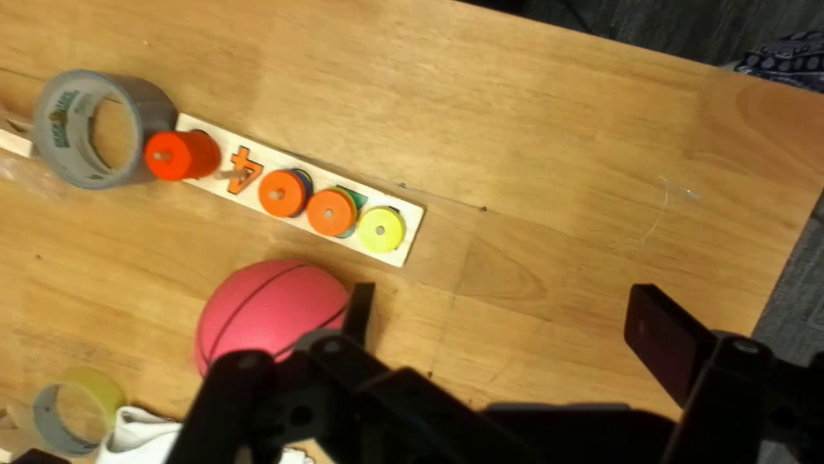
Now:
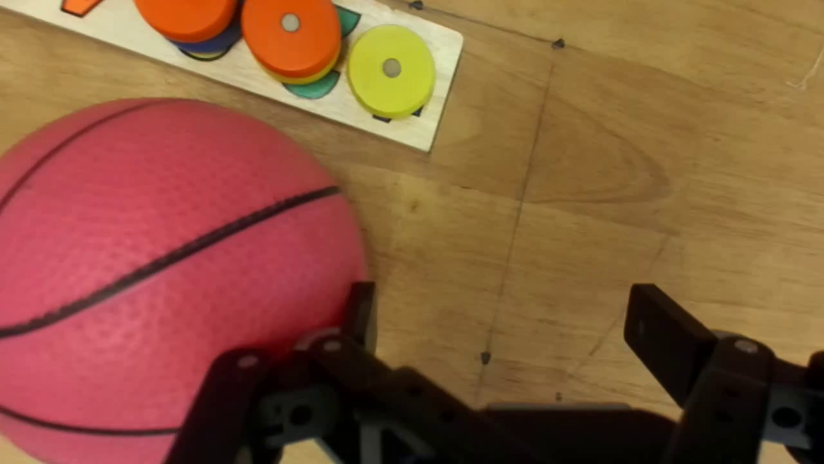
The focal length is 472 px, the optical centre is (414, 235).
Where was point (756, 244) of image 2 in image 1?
[602, 332]
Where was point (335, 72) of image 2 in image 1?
[352, 224]
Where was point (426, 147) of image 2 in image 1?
[400, 265]
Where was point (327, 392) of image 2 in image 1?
on the gripper
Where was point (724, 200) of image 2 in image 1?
[582, 305]
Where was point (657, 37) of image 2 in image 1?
[545, 208]
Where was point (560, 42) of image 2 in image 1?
[484, 208]
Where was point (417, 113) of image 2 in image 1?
[395, 248]
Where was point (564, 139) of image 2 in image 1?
[483, 262]
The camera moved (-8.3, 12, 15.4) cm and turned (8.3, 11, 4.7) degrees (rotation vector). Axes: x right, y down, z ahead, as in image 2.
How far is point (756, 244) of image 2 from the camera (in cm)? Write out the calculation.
Same point in image 1: (602, 332)
Lens distortion: small
Without the rotation = (602, 332) rotated by (-8.3, -11, -4.7) degrees = (518, 386)
Shift in x = 518 - 756 = -238 px
Pixels from centre = 518 - 414 = 104 px
Depth = (focal length × move right - pixels from centre × move ahead) / shift = (472 × (-8.3) - 104 × 15.4) / (-238) = (-3917.6 - 1601.6) / (-238) = -5519.2 / (-238) = 23.2 cm
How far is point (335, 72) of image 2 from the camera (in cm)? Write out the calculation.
Same point in image 1: (352, 224)
Lens distortion: small
Without the rotation = (352, 224) rotated by (-8.3, -11, -4.7) degrees = (257, 303)
Shift in y = 303 - 72 = 231 px
Pixels from centre = 303 - 235 = 68 px
Depth = (focal length × move down - pixels from centre × move ahead) / shift = (472 × 12 - 68 × 15.4) / 231 = (5664 - 1047.2) / 231 = 4616.8 / 231 = 20.0 cm
